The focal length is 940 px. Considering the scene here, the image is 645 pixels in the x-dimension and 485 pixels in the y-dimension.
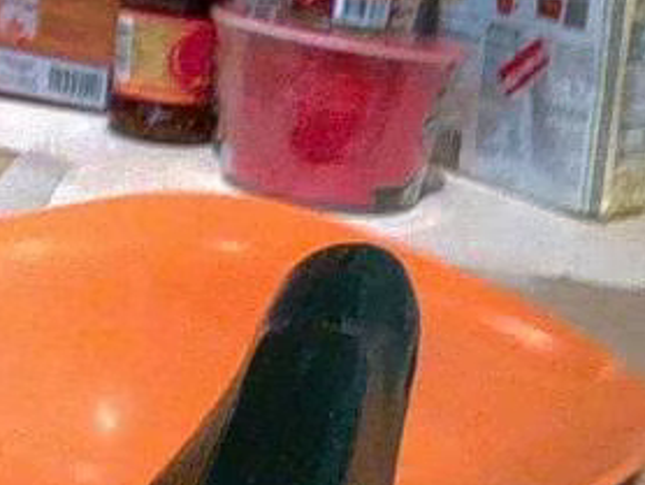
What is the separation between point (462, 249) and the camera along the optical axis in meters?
0.435

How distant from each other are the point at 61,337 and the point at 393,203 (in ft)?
0.743

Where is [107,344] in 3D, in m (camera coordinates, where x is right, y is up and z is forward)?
(-0.060, -0.029, 0.281)

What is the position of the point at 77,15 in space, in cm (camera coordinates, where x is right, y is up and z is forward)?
(-13.8, 13.2, 56.6)

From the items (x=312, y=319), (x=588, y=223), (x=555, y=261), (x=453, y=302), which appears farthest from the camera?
(x=588, y=223)

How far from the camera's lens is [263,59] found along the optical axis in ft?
1.454

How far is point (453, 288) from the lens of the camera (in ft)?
1.090

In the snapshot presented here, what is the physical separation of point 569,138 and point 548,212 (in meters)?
0.044

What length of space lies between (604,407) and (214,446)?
213 millimetres

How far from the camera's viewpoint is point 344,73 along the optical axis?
0.430m

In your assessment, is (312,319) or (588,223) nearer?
(312,319)

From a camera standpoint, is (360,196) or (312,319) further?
(360,196)

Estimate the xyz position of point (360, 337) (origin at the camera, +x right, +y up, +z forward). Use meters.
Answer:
(0.003, -0.008, 0.080)

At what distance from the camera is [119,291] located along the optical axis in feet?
1.010

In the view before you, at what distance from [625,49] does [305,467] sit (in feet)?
1.499

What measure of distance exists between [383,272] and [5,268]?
0.231 meters

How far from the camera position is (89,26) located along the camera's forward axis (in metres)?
0.568

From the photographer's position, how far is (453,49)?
46.0cm

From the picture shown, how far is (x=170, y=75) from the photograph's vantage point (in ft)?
1.733

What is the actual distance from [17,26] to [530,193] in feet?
1.020

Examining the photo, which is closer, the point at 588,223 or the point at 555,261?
the point at 555,261

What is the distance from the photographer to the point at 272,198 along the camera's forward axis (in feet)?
1.531

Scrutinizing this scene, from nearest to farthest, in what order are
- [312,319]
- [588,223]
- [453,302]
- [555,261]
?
[312,319] → [453,302] → [555,261] → [588,223]
